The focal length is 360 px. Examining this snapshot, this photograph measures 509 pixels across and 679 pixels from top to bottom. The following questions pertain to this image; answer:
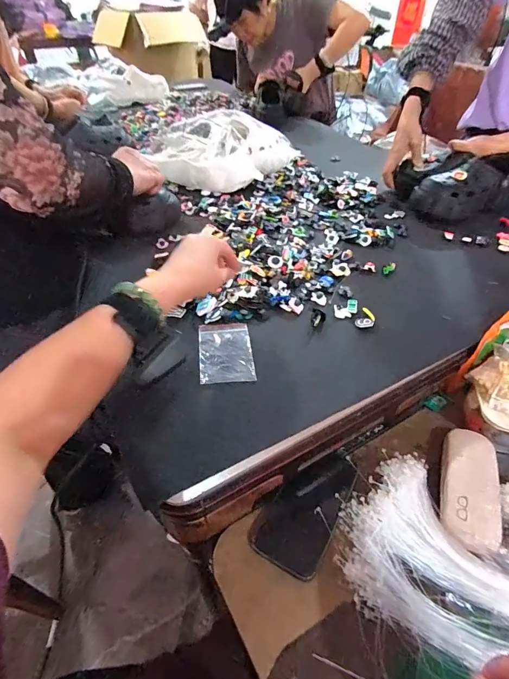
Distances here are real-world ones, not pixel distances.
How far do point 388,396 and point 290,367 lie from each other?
0.132 metres

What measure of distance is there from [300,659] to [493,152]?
95.5 cm

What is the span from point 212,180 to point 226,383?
21.46 inches

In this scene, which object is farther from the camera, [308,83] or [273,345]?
[308,83]

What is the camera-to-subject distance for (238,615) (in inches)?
15.27

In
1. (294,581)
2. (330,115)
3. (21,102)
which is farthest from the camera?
(330,115)

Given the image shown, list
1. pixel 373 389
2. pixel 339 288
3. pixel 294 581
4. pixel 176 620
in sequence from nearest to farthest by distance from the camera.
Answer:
pixel 294 581 → pixel 373 389 → pixel 339 288 → pixel 176 620

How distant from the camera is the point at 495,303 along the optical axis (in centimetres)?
58.2

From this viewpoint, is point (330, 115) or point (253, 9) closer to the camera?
point (253, 9)

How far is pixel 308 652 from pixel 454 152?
94.6 cm

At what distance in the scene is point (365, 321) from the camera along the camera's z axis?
538mm

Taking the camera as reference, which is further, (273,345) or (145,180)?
(145,180)

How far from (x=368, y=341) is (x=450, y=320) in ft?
0.449

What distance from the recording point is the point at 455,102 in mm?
1320

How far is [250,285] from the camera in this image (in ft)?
1.923

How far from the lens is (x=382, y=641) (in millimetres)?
357

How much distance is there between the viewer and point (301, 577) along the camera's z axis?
406mm

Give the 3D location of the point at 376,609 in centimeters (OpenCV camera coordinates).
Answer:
(12.5, 27.7, 37.5)

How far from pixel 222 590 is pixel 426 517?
0.244 metres

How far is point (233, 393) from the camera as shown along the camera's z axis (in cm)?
45.6

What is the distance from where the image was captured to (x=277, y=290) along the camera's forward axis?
0.585 metres

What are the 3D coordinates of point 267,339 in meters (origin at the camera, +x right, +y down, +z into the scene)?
(0.018, 0.000, 0.517)

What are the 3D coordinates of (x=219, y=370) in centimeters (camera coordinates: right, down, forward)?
(-4.6, 4.0, 47.4)
